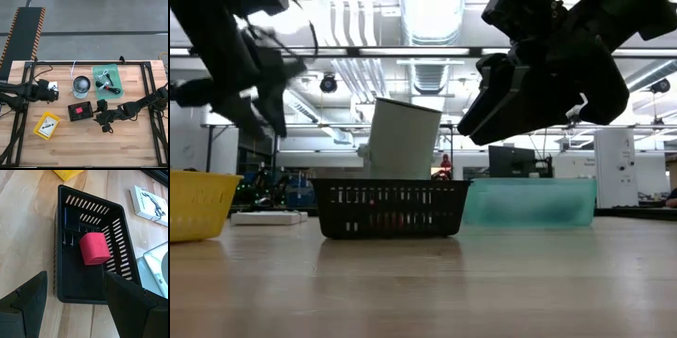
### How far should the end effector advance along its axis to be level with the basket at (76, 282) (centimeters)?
9.0 cm

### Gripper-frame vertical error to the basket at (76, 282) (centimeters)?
Down 5.6 cm

